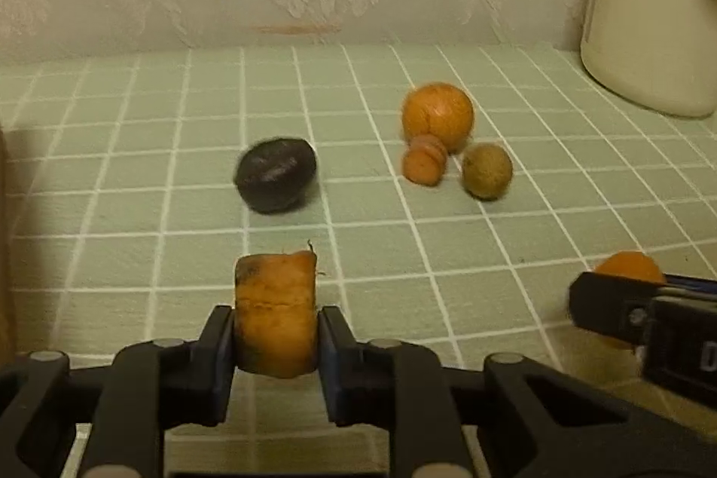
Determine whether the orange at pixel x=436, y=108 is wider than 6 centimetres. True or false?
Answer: false
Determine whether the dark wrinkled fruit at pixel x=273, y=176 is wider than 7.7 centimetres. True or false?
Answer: false
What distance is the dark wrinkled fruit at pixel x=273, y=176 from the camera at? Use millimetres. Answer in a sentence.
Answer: The range from the camera to the dark wrinkled fruit at pixel x=273, y=176 is 243 millimetres.
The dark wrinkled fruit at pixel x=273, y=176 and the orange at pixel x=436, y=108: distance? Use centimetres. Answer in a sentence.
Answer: The estimated distance from the orange at pixel x=436, y=108 to the dark wrinkled fruit at pixel x=273, y=176 is 9.6 centimetres.
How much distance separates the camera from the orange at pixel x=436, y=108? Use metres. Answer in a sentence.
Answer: The orange at pixel x=436, y=108 has a depth from the camera of 0.277 metres.
